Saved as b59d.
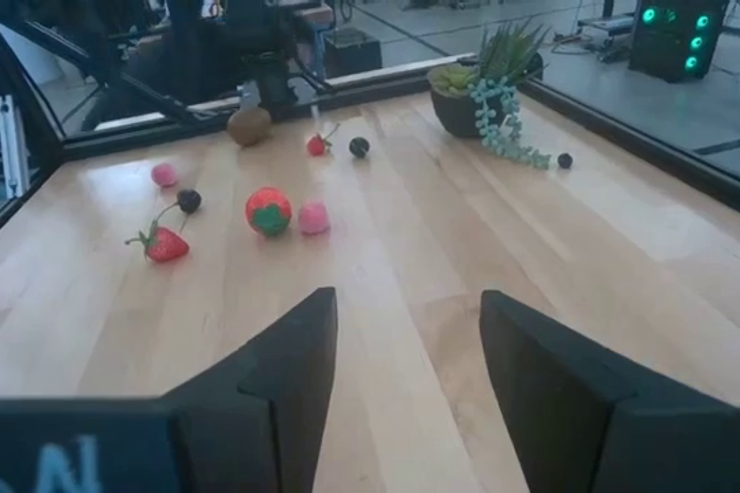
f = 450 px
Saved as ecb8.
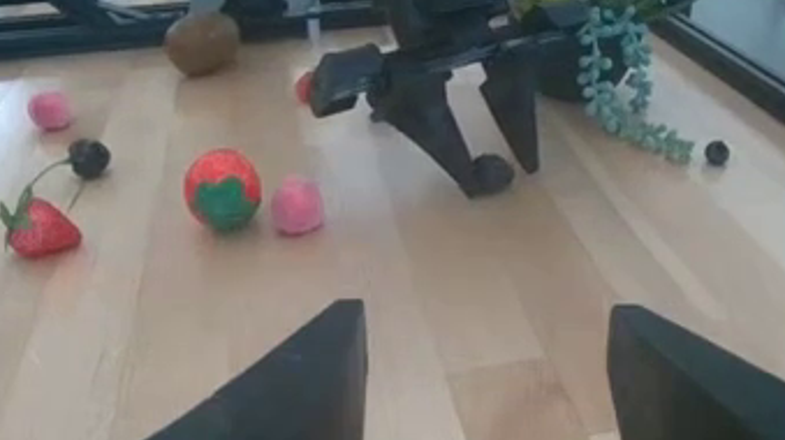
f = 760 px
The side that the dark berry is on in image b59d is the left.
